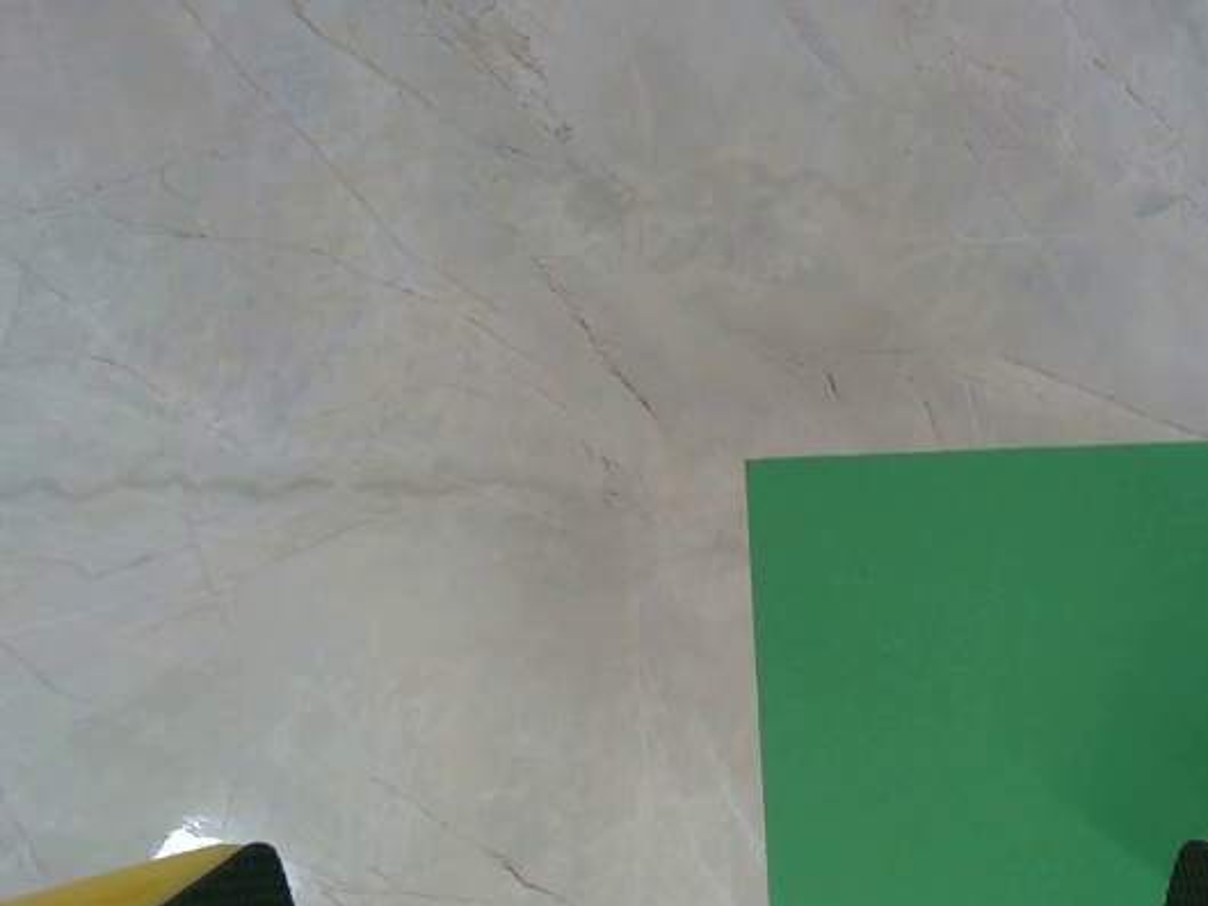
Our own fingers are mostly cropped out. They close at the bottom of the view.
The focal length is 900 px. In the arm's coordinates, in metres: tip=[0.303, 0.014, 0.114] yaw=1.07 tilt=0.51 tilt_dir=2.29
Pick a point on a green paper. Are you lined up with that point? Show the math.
Green paper: at (1047, 667)
Going straight down, the gripper lands at: (634, 730)
Gap right in the picture: about 0.093 m
Gap up in the picture: about 0.011 m
Picture right, in the arm's axes = (cos(yaw), sin(yaw)) = (cos(1.07), sin(1.07)) = (0.480, 0.877)
Picture up, in the arm's axes = (-sin(yaw), cos(yaw)) = (-0.877, 0.480)
Move = gap right * picture right + gap up * picture up = 0.093 * (0.480, 0.877) + 0.011 * (-0.877, 0.480) = (0.035, 0.087) m
Goal = tip + move = (0.303, 0.014) + (0.035, 0.087) = (0.338, 0.101) m
Distance to move = sqrt(0.035^2 + 0.087^2) = 0.094 m
Lined up (within 0.02 m)? 0.094 >= 0.02, so no
